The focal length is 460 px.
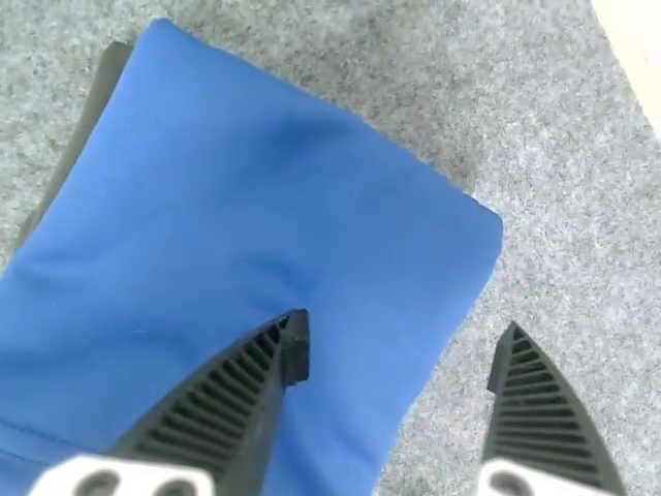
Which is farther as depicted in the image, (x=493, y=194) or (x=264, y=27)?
(x=493, y=194)

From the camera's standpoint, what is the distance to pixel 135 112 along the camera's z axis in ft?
0.543

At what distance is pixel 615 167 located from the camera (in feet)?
0.757

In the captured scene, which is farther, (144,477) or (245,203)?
(245,203)

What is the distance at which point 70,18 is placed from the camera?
0.590 ft

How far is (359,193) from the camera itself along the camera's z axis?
185mm

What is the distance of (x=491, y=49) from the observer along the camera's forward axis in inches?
8.37

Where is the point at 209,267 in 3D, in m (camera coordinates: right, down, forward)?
(-0.051, 0.007, 0.182)

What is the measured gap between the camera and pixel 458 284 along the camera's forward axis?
189mm

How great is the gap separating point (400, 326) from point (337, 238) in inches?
1.71

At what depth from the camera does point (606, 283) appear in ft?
0.767

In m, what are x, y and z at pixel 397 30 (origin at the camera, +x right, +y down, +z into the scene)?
(0.025, -0.095, 0.203)

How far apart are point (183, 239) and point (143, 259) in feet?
0.055

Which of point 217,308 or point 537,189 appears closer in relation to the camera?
point 217,308

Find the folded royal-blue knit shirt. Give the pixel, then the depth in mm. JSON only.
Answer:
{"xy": [238, 238], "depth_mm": 183}

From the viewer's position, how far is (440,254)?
187mm

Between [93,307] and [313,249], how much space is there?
0.085 m

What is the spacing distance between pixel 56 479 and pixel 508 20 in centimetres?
23.3

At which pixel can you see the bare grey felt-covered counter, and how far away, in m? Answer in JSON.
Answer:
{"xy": [579, 207], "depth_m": 0.229}
